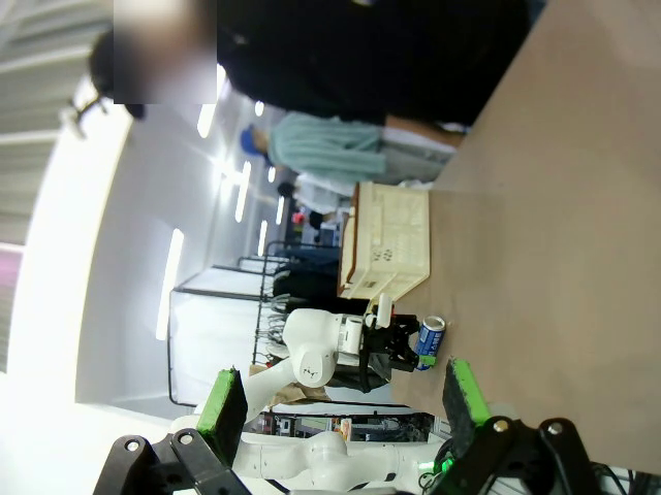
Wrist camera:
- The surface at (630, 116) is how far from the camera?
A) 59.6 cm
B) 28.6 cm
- B)
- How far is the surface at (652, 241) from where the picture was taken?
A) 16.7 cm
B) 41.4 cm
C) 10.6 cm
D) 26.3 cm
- D)
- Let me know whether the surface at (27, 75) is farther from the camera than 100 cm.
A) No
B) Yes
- B)
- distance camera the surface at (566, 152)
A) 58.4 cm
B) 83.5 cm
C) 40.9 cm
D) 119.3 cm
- C)
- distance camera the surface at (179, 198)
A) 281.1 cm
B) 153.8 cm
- A)
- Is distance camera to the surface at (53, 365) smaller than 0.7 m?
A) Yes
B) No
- B)
